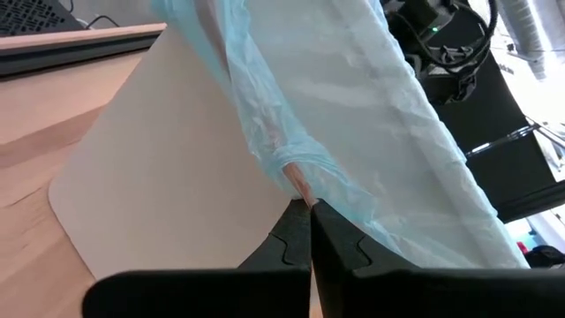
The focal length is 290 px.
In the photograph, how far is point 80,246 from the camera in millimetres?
241

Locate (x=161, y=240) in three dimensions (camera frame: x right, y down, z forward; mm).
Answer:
(-86, 54, 197)

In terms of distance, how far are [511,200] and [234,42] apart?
2.515 ft

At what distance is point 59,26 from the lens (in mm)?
629

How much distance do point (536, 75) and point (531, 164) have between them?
1891 mm

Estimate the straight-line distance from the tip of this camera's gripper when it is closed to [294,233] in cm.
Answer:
3.7

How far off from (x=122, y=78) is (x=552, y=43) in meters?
4.355

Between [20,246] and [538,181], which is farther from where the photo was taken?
[538,181]

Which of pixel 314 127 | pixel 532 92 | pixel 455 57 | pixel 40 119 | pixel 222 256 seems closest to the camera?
pixel 314 127

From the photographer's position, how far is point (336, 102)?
144 millimetres

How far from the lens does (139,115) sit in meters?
0.179

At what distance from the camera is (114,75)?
0.367m

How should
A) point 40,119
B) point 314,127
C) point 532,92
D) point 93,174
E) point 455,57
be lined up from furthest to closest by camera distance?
point 532,92
point 455,57
point 40,119
point 93,174
point 314,127

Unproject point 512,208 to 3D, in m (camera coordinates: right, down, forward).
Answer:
(0.519, 0.105, 0.645)

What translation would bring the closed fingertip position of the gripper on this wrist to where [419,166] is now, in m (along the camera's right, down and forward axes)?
(0.053, -0.017, 0.024)

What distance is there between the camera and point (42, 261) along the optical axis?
22.4cm

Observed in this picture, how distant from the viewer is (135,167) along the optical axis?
0.191m

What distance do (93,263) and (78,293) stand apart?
24mm

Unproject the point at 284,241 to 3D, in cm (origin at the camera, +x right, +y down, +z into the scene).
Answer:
(0.0, 1.9, 6.9)

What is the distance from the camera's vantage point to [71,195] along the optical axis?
0.750ft

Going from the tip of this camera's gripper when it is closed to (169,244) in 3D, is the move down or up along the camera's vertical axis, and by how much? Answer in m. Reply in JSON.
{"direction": "down", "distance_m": 0.037}

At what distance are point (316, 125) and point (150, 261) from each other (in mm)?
160

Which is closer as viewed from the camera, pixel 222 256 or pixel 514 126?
pixel 222 256

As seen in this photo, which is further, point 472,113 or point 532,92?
point 532,92

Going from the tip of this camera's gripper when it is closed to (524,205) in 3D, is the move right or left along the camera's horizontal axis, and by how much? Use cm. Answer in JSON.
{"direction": "right", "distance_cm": 53.0}

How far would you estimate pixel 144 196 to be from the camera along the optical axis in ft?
0.634
